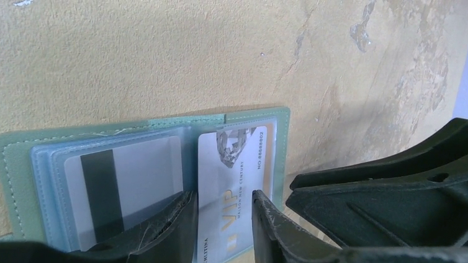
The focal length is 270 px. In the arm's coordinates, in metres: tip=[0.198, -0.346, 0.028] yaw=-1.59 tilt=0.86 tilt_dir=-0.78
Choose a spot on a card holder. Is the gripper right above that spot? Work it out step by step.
Card holder: at (15, 167)
Going straight down, the gripper lands at: (211, 189)
Error right in the image ≈ -0.086 m
Error up in the image ≈ 0.028 m
Image right, in the arm's axes = (cos(yaw), sin(yaw)) = (cos(-1.59), sin(-1.59)) = (-0.019, -1.000)
Image up, in the arm's axes = (-sin(yaw), cos(yaw)) = (1.000, -0.019)
Move = error right * image right + error up * image up = -0.086 * (-0.019, -1.000) + 0.028 * (1.000, -0.019) = (0.030, 0.085) m
Target = tip + move = (0.198, -0.346) + (0.030, 0.085) = (0.228, -0.261) m
Distance to move = sqrt(0.030^2 + 0.085^2) = 0.090 m
Lined up (within 0.02 m)? 0.090 >= 0.02, so no
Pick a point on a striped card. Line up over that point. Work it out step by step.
Striped card: at (101, 186)
Going straight down, the gripper lands at: (211, 189)
Error right in the image ≈ -0.056 m
Error up in the image ≈ 0.014 m
Image right, in the arm's axes = (cos(yaw), sin(yaw)) = (cos(-1.59), sin(-1.59)) = (-0.019, -1.000)
Image up, in the arm's axes = (-sin(yaw), cos(yaw)) = (1.000, -0.019)
Move = error right * image right + error up * image up = -0.056 * (-0.019, -1.000) + 0.014 * (1.000, -0.019) = (0.015, 0.056) m
Target = tip + move = (0.198, -0.346) + (0.015, 0.056) = (0.213, -0.290) m
Distance to move = sqrt(0.015^2 + 0.056^2) = 0.058 m
Lined up before moving (within 0.02 m)? 0.058 >= 0.02, so no
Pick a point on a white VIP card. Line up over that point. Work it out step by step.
White VIP card: at (234, 162)
Going straight down, the gripper lands at: (211, 189)
Error right in the image ≈ 0.017 m
Error up in the image ≈ 0.014 m
Image right, in the arm's axes = (cos(yaw), sin(yaw)) = (cos(-1.59), sin(-1.59)) = (-0.019, -1.000)
Image up, in the arm's axes = (-sin(yaw), cos(yaw)) = (1.000, -0.019)
Move = error right * image right + error up * image up = 0.017 * (-0.019, -1.000) + 0.014 * (1.000, -0.019) = (0.014, -0.017) m
Target = tip + move = (0.198, -0.346) + (0.014, -0.017) = (0.212, -0.363) m
Distance to move = sqrt(0.014^2 + (-0.017)^2) = 0.022 m
Lined up before moving (within 0.02 m)? 0.022 >= 0.02, so no
